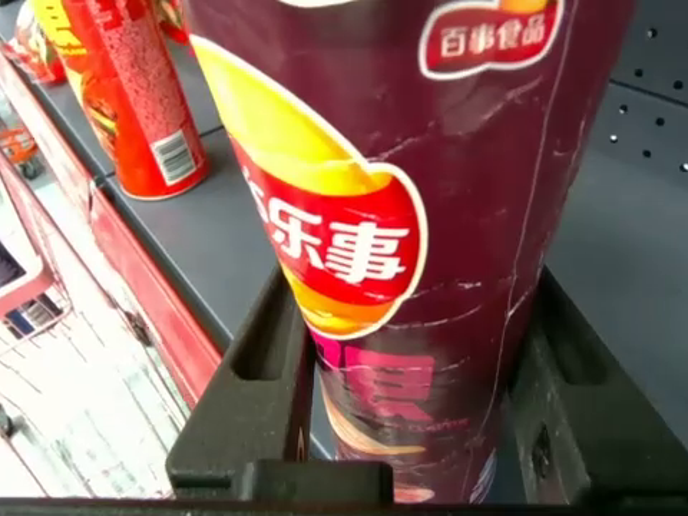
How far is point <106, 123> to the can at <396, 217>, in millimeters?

I'd say 300 mm.

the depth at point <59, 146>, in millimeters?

The camera is 425 mm from point <59, 146>.

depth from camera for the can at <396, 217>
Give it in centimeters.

About 6.1 cm from the camera.

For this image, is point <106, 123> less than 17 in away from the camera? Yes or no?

yes

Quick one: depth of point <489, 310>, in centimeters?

Approximately 7.7 cm.

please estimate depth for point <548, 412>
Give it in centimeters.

It's 8.1 cm away.

